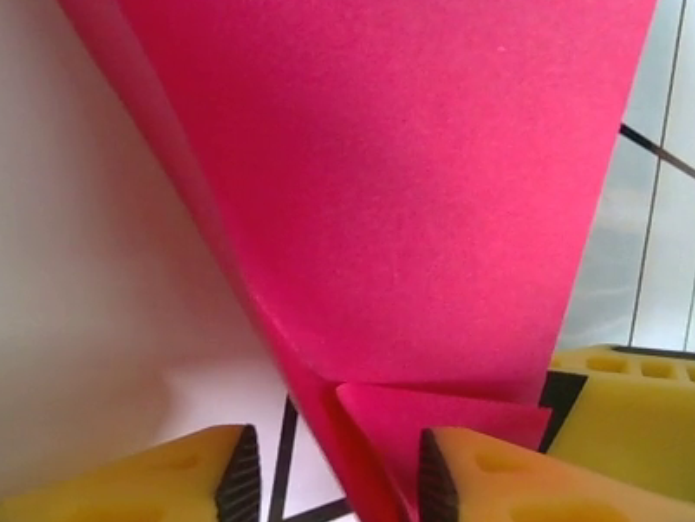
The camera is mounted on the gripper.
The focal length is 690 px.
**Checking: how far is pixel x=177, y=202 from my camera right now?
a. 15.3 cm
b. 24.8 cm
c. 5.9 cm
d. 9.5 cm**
d

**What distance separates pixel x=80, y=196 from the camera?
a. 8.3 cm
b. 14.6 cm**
a

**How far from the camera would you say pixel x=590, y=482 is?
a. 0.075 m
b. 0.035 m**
a

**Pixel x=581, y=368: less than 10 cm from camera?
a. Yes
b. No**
b

